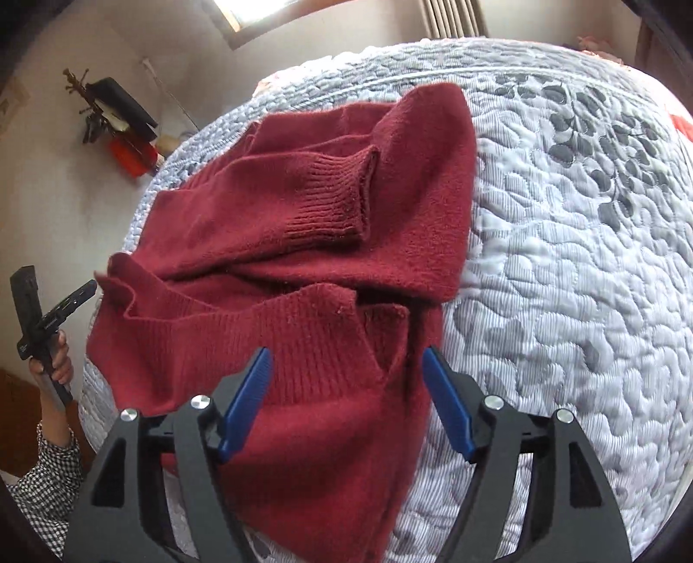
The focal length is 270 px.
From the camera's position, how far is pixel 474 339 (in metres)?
0.133

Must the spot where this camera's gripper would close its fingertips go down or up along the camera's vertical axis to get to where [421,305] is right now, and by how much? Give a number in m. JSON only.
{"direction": "up", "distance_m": 0.025}

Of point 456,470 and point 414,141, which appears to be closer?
point 456,470

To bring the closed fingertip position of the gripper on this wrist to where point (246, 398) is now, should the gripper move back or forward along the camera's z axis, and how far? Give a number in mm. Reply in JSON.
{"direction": "back", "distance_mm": 44}

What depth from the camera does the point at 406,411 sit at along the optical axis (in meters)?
0.127

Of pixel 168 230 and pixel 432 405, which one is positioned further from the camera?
pixel 168 230

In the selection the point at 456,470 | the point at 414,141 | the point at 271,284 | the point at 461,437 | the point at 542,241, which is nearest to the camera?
the point at 461,437

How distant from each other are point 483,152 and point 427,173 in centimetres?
5.4

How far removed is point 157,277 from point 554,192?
412mm

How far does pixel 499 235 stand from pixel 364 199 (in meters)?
0.091

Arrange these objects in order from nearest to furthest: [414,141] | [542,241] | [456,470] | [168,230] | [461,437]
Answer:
[461,437]
[456,470]
[542,241]
[414,141]
[168,230]

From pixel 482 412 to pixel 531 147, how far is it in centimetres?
19.1

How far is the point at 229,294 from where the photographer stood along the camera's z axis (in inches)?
8.48

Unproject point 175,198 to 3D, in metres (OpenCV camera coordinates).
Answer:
(-0.277, -0.139, 0.347)

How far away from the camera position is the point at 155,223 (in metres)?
0.353

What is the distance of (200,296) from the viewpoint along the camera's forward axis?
229 millimetres

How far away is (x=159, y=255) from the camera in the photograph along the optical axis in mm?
308

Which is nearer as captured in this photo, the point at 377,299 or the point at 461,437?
the point at 461,437

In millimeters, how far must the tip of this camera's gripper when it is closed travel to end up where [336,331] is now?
22

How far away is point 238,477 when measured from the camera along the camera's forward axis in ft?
0.390

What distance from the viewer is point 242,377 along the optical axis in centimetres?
9.0

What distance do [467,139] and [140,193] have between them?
2584 millimetres

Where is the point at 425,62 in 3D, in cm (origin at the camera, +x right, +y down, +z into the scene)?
(8.8, -24.9, 21.2)

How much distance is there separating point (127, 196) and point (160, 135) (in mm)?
636

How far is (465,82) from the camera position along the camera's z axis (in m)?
0.184

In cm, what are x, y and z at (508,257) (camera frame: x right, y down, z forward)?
(9.7, -1.6, 14.0)

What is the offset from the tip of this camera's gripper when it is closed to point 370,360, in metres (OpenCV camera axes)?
(0.011, 0.004, 0.008)
